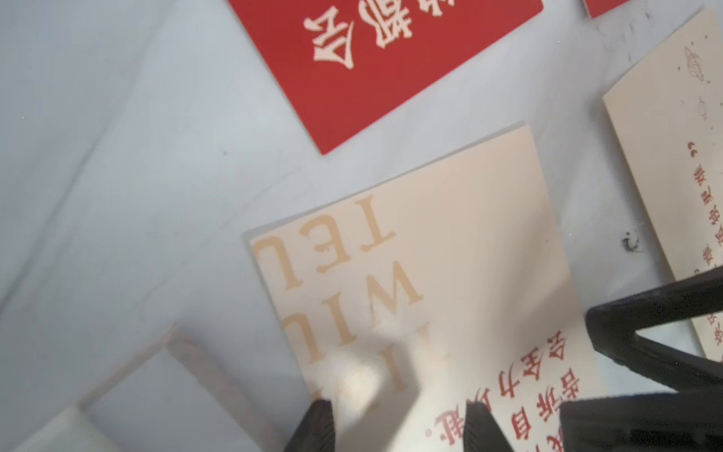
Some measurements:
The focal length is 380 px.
Calculate the distance from point 217,99 to point 652,48. Answer in cm. Just the number.
16.7
Point 588,47 closer than point 395,31? Reply YES or NO.
NO.
depth of point 587,263
Answer in cm. Just the number.
13.1
Compare the depth of point 667,57 and point 217,99. Which is farther?
point 667,57
Under 6cm from the camera, point 652,48? Reply YES or NO.
NO.
Tell me the distance from the viewpoint to point 391,114. Answer in cm. Just the number.
10.6
How far would I have to move to get from point 667,57 to point 587,263 in a straight line? Answer in cm. Just the number.
9.3
